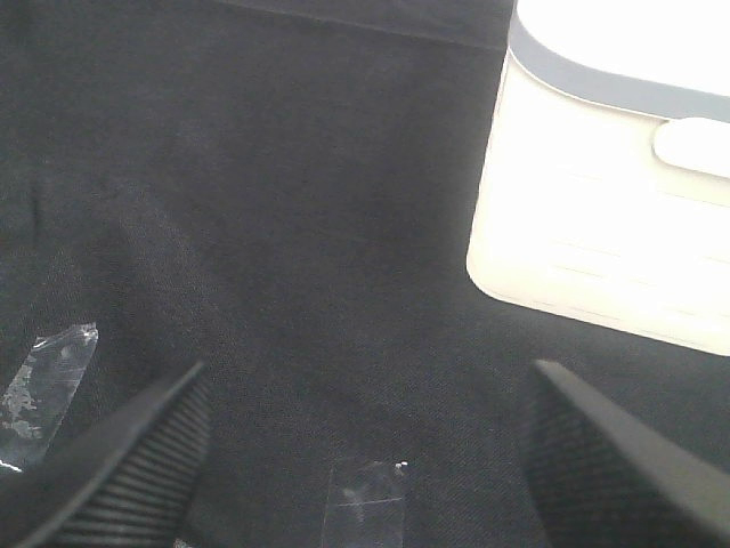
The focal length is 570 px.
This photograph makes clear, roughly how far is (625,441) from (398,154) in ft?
1.445

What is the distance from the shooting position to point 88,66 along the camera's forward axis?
1.791 feet

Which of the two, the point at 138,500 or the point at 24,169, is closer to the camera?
the point at 138,500

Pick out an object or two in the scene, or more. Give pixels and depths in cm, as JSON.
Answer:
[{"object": "white bin", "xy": [593, 228], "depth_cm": 33.5}]

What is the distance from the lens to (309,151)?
0.501m

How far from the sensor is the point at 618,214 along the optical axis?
1.054 ft

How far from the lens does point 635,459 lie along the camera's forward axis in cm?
8.0

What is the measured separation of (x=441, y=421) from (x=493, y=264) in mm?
113

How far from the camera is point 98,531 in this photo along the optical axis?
0.238ft

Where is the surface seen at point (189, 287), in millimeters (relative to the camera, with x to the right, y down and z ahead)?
(-123, 23, 400)

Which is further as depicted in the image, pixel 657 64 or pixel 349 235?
pixel 349 235

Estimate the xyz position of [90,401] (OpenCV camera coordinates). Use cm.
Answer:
(-16.4, 8.8, 34.4)

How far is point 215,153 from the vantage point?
488 mm

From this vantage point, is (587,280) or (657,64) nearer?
(657,64)

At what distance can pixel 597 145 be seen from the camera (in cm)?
29.2

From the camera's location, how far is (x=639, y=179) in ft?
0.980

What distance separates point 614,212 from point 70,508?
12.31 inches

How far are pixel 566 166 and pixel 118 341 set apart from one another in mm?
292
